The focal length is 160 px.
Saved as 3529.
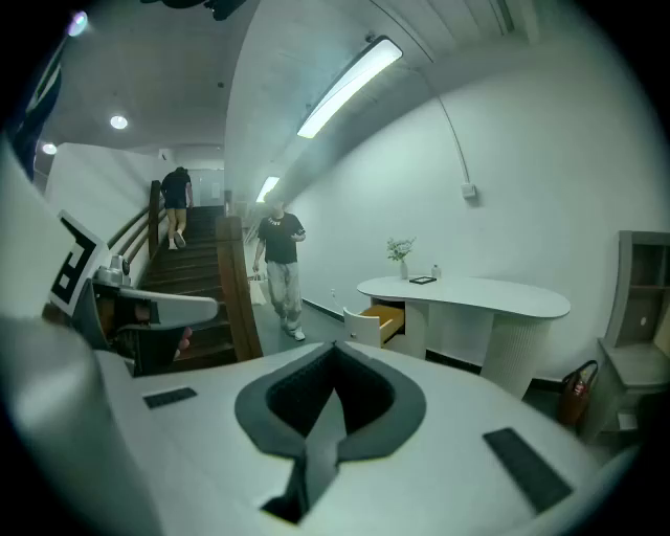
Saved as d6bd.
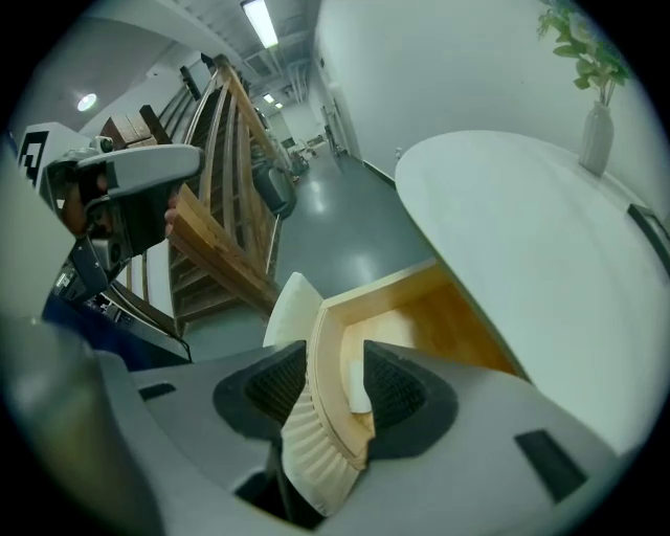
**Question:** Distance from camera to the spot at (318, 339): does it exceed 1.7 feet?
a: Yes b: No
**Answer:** b

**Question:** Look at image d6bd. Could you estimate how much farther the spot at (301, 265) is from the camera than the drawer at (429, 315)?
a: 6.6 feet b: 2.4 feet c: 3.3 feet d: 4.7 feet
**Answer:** c

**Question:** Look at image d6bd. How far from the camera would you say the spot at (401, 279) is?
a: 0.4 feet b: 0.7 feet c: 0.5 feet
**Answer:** b

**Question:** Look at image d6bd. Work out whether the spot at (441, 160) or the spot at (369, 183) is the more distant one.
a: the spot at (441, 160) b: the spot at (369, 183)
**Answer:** b

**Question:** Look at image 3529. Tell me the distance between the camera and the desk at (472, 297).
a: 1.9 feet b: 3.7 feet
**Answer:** a

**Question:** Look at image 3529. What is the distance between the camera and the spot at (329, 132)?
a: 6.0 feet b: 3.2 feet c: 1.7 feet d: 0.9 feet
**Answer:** a

